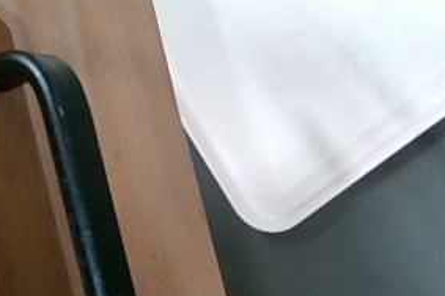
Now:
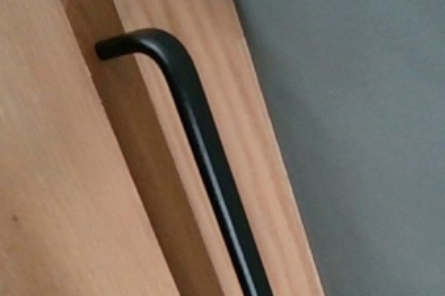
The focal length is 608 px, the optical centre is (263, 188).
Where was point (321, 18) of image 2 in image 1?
hidden
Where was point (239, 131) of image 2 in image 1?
hidden
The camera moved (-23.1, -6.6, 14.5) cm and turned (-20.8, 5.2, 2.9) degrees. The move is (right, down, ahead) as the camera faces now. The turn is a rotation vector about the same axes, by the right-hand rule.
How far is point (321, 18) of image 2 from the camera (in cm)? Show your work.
In image 1: hidden, so can't triangulate
Estimated depth ≈ 32.6 cm
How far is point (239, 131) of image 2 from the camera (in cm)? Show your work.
In image 1: hidden, so can't triangulate
Estimated depth ≈ 32.3 cm
